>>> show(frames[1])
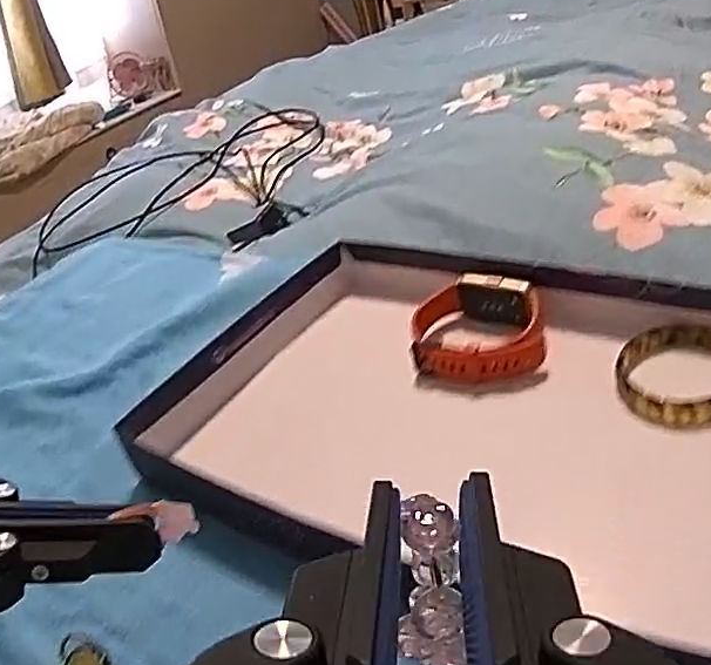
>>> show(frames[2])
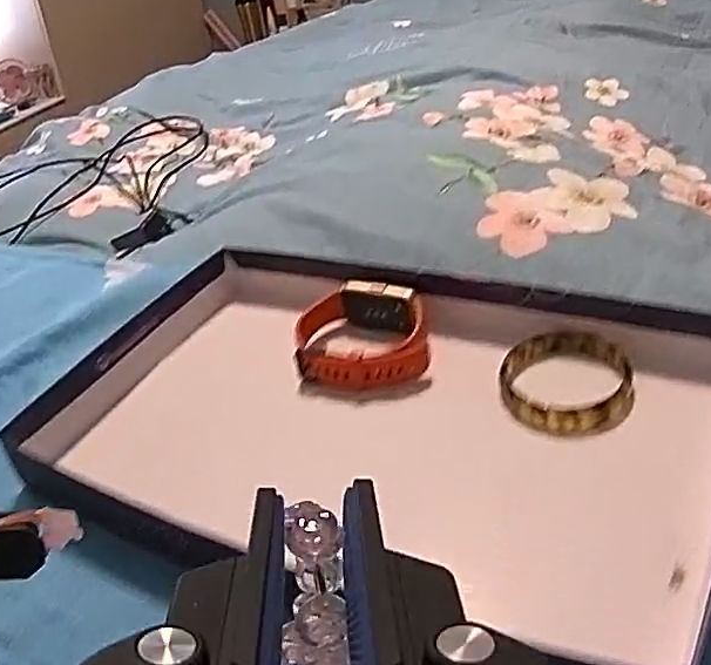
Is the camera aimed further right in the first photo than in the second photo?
No
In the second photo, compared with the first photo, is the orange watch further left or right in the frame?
Left
